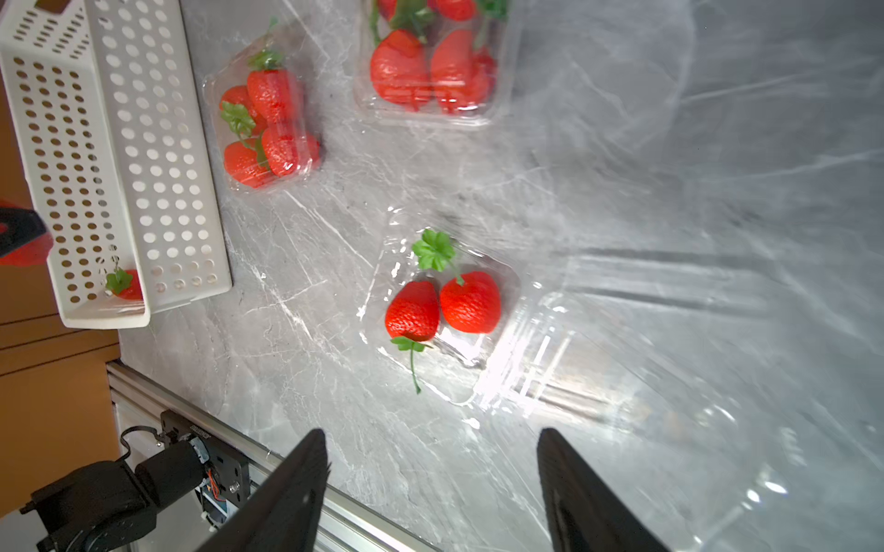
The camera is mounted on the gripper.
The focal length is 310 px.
Query: How far left or right should I steer the arm to line up with the white perforated basket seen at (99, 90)? I need it in inches. Just the number. Positive means left.
Result: 11.4
Query: tool tip to the container seen at (434, 71), in tool frame
I need it in inches. Just the number. Positive means left and up and forward.
Result: 0.0, 4.1, 5.5
Query: To aim at the strawberry seen at (247, 165), where should the TCP go, across and up or down? I need it in inches. Just the number. Count left and up as positive.
Result: 6.2, 1.8
Query: Could you estimate how far the strawberry-filled clamshell seen at (256, 94) is from the fingertips of the gripper? I need it in inches. Just the number.
Result: 10.4
